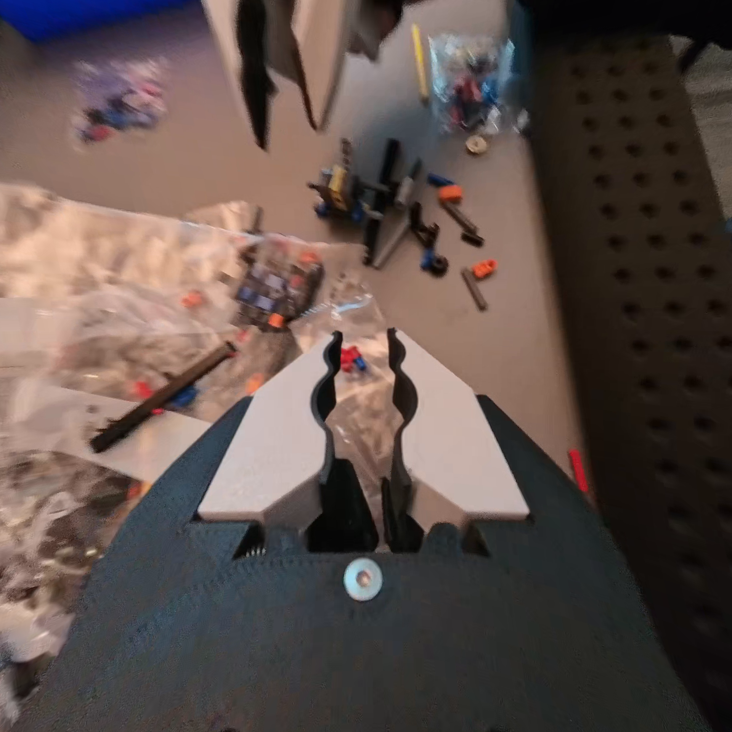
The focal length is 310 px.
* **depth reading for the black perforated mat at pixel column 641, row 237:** 7.2 inches
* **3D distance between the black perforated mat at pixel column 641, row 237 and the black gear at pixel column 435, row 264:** 4.7 inches
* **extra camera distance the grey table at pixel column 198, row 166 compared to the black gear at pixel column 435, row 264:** 1.9 inches
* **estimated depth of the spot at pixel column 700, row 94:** 38.5 inches
